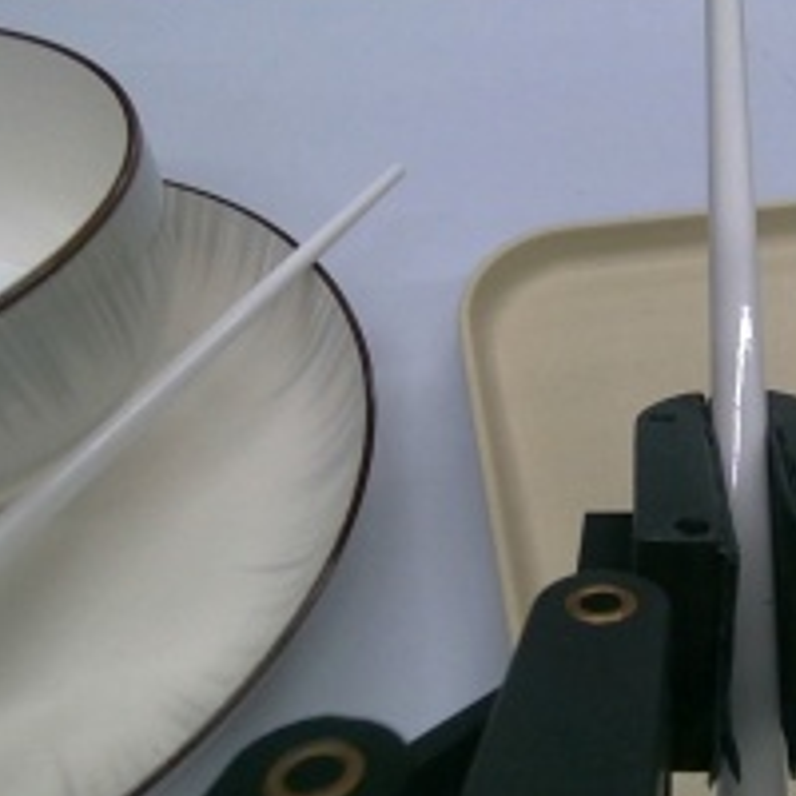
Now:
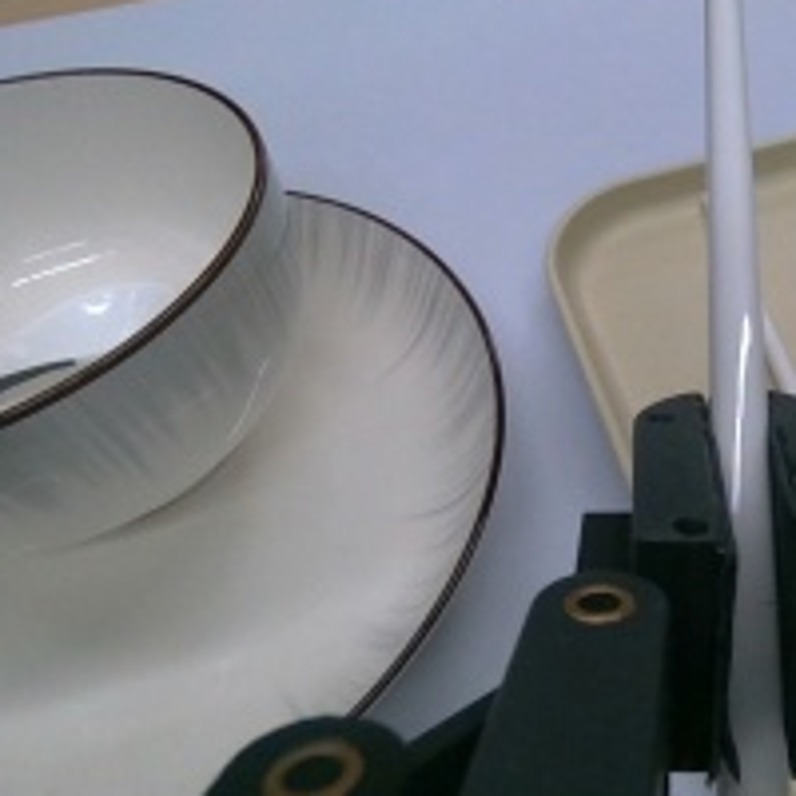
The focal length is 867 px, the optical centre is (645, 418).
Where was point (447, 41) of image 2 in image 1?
[410, 50]
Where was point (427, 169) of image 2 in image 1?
[360, 181]
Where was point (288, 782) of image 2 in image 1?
on the gripper
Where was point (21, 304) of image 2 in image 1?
out of view
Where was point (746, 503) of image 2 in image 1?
moved
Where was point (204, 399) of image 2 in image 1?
[11, 418]
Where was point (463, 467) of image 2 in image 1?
[317, 523]
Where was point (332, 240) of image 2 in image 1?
[229, 247]
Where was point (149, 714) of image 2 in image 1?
out of view
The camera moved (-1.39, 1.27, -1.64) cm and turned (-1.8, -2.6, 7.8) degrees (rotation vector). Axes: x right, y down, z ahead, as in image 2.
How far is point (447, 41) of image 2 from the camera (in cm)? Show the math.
Match in image 1: (410, 50)
Lens distortion: small
With the camera's turn undone = (410, 50) rotated by (1.8, 2.6, -7.8) degrees = (399, 55)
Shift in x = 399 - 447 = -48 px
Pixels from centre = 399 - 645 = -246 px
Depth = (focal length * move right - pixels from centre * move ahead) / shift = (867 * (-1.39) - (-246) * (-1.64)) / (-48) = (-1205.13 - 403.44) / (-48) = -1608.57 / (-48) = 33.5 cm
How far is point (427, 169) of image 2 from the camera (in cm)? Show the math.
Match in image 1: (360, 181)
Lens distortion: small
With the camera's turn undone = (360, 181) rotated by (1.8, 2.6, -7.8) degrees = (370, 193)
Shift in x = 370 - 427 = -57 px
Pixels from centre = 370 - 645 = -275 px
Depth = (focal length * move right - pixels from centre * move ahead) / shift = (867 * (-1.39) - (-275) * (-1.64)) / (-57) = (-1205.13 - 451) / (-57) = -1656.13 / (-57) = 29.1 cm
